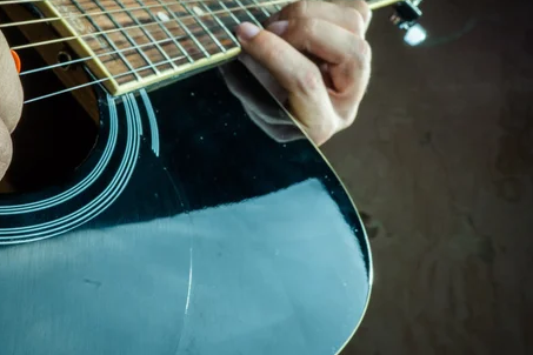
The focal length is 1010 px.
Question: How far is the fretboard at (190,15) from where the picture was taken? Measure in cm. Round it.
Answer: 69 cm from the camera.

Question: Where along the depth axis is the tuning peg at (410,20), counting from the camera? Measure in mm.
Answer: About 947 mm from the camera.

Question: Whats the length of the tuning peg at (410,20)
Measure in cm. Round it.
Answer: Around 4 cm long.

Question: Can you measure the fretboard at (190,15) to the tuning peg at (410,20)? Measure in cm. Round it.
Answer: I get 33 cm.

